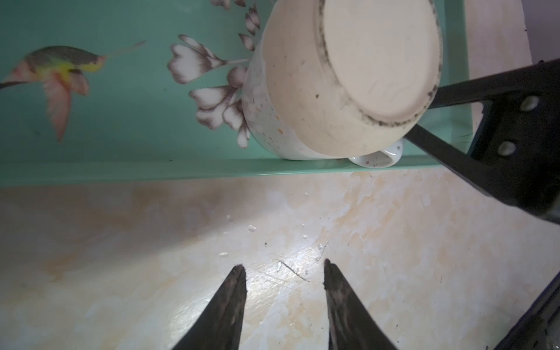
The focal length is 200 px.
the point at (x=425, y=57)–the point at (x=204, y=150) distance (cm) ... 13.6
depth at the point at (x=137, y=249) (cm) ... 13.0
the point at (x=425, y=57) depth (cm) ... 8.1
distance between the point at (x=305, y=193) and the point at (x=137, y=249) (cm) ... 12.9
camera range to the point at (x=146, y=290) (cm) ... 13.1
sensor-to-point at (x=204, y=150) distance (cm) ... 14.4
Euclidean distance the point at (x=146, y=290) to the point at (x=53, y=277) (cm) ... 4.9
